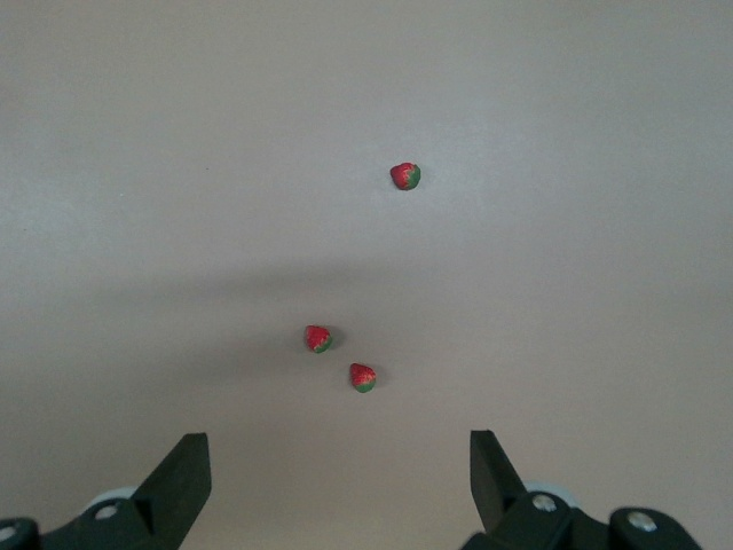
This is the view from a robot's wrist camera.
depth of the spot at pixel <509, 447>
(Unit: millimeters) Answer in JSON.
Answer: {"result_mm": 602}
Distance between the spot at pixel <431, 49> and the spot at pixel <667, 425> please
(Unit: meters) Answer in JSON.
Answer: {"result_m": 0.585}
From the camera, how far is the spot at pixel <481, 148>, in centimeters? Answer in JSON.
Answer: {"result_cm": 54.7}
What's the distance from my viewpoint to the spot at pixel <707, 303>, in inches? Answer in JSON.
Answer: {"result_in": 22.6}
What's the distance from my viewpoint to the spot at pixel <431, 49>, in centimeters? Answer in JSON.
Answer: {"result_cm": 53.0}
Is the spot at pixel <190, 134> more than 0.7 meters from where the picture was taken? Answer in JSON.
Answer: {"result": false}
